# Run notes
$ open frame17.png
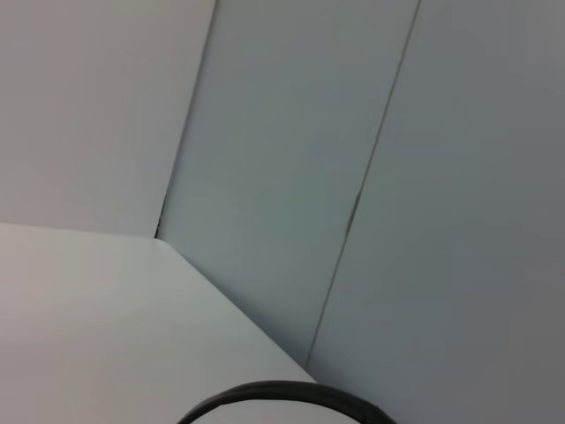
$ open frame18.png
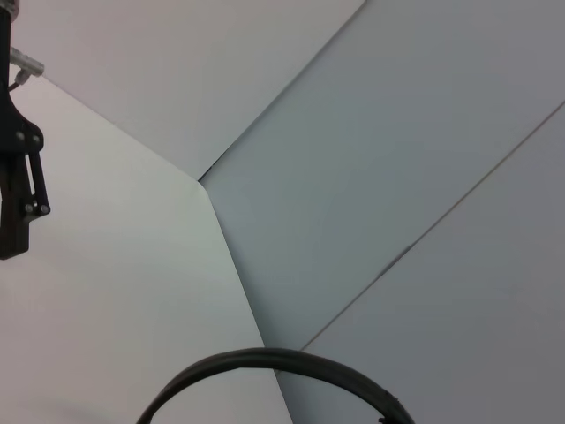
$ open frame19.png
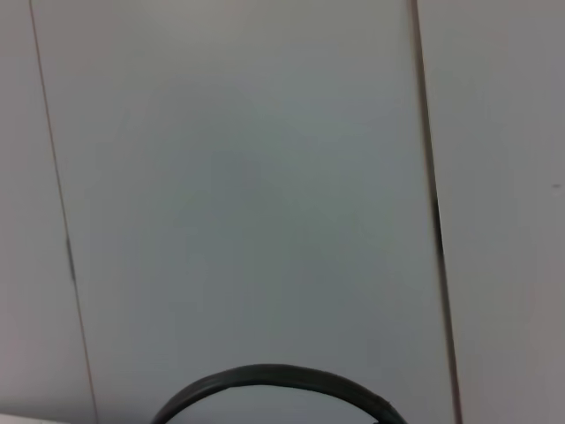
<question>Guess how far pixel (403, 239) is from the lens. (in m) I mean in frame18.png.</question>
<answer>0.579</answer>
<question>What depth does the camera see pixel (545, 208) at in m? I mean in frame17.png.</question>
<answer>0.434</answer>
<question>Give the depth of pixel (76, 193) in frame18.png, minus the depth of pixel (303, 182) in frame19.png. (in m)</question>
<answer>0.097</answer>
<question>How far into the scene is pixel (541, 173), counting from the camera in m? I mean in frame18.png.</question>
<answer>0.507</answer>
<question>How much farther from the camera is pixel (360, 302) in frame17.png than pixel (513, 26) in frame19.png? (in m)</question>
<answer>0.197</answer>
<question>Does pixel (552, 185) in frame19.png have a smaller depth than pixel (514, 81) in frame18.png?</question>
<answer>yes</answer>
